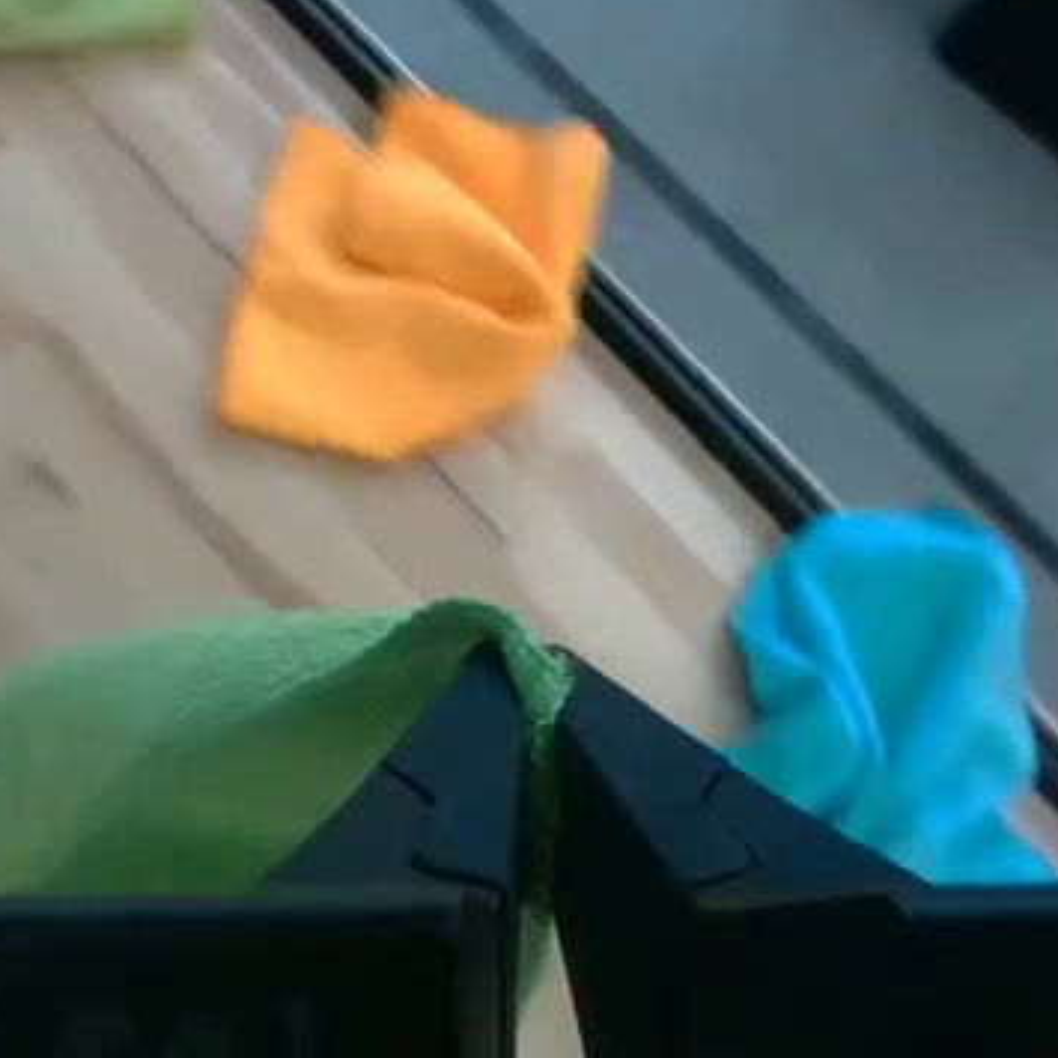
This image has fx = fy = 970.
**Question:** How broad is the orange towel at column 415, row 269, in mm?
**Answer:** 162

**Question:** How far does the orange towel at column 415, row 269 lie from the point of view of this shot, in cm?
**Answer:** 48.7

